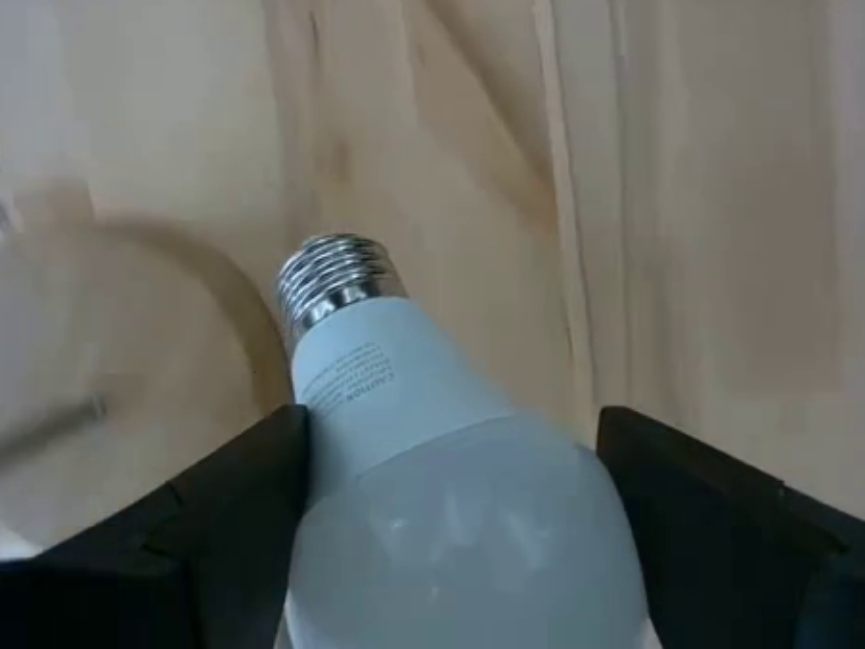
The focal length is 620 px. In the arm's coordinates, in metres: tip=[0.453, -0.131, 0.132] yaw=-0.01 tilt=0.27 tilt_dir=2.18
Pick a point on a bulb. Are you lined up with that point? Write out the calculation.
Bulb: at (464, 556)
Where the gripper would land: (457, 432)
Gap right in the image: about 0.003 m
Gap up in the image: about -0.009 m
Image right, in the arm's axes = (cos(yaw), sin(yaw)) = (cos(-0.01), sin(-0.01)) = (1.000, -0.010)
Image up, in the arm's axes = (-sin(yaw), cos(yaw)) = (0.010, 1.000)
Move = gap right * image right + gap up * image up = 0.003 * (1.000, -0.010) + (-0.009) * (0.010, 1.000) = (0.003, -0.009) m
Target = tip + move = (0.453, -0.131) + (0.003, -0.009) = (0.456, -0.140) m
Distance to move = sqrt(0.003^2 + (-0.009)^2) = 0.009 m
Lined up (within 0.02 m)? 0.009 < 0.02, so yes
